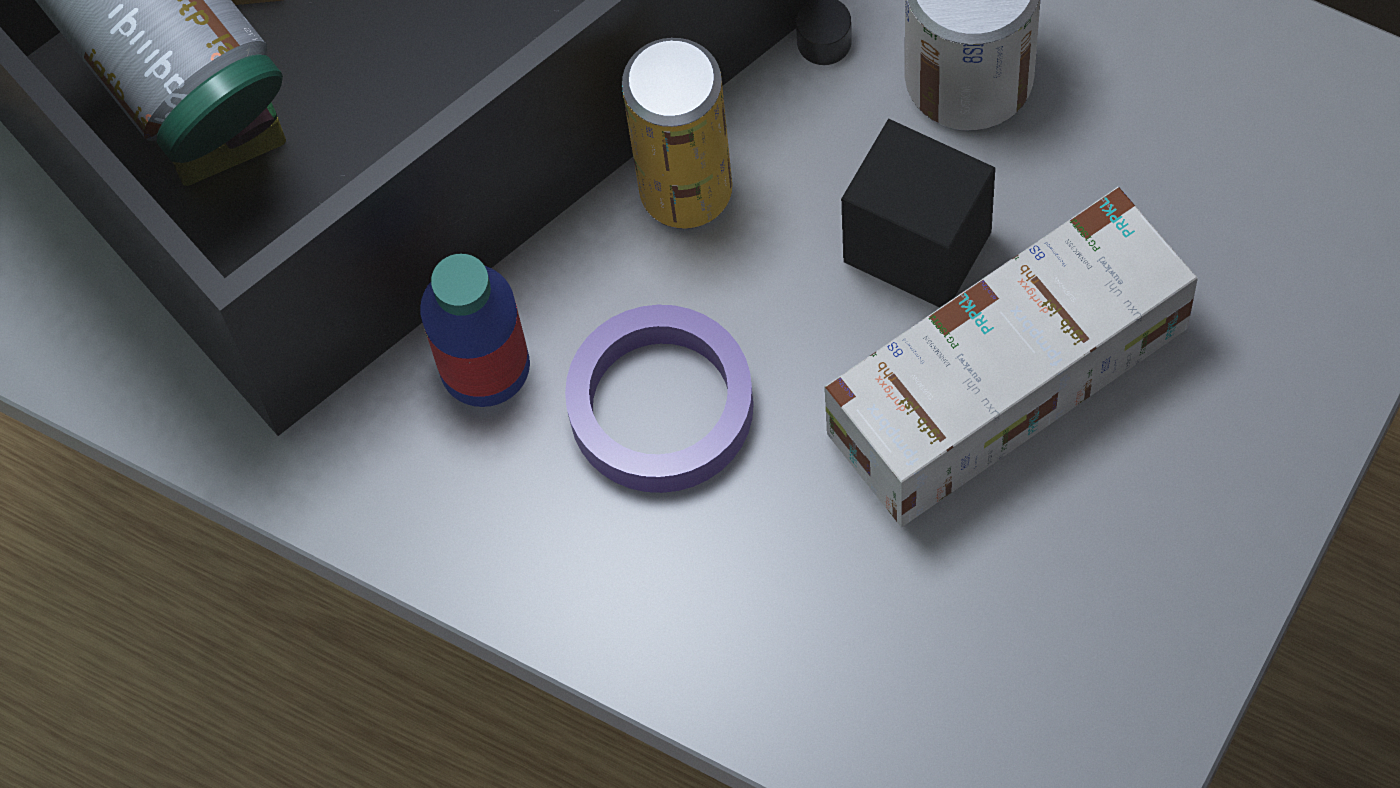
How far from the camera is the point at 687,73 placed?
5.736ft

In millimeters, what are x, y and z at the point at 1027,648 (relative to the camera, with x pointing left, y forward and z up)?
(-174, 1755, -136)

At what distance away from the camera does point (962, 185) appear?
177.1cm

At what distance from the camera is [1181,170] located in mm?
1859

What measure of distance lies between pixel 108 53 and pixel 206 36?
0.05 meters

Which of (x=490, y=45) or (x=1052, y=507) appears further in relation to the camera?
(x=490, y=45)

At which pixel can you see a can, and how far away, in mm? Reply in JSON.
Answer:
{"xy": [678, 132], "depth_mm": 1749}

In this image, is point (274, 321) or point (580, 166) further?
point (580, 166)

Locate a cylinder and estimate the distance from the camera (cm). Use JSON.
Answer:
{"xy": [823, 31], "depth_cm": 187.8}

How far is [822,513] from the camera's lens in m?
1.79

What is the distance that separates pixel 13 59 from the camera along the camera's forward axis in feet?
5.68

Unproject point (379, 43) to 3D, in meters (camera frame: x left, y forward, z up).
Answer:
(0.186, 1.916, 0.204)

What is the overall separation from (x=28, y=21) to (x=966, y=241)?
559mm

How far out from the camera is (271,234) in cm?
187.1

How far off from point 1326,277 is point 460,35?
1.690 ft

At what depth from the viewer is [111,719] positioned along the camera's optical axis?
95.04 inches

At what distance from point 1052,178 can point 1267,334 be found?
0.15 metres

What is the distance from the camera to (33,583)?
8.067 feet
